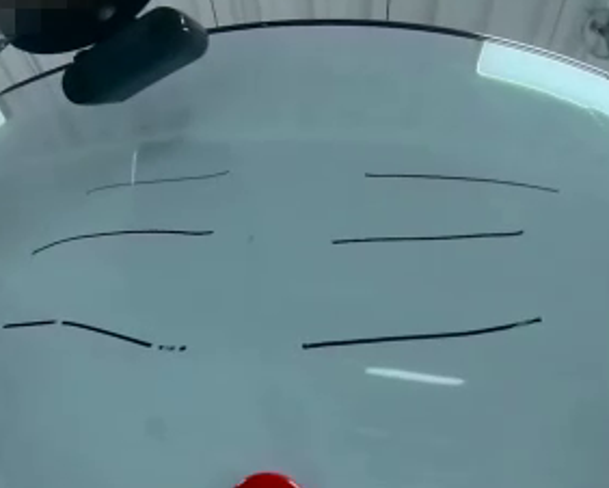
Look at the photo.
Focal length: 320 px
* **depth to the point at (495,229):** 17.9 cm
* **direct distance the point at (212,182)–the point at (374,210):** 10.3 cm
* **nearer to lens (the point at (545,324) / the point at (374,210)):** the point at (545,324)
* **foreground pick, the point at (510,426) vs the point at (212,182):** the point at (510,426)
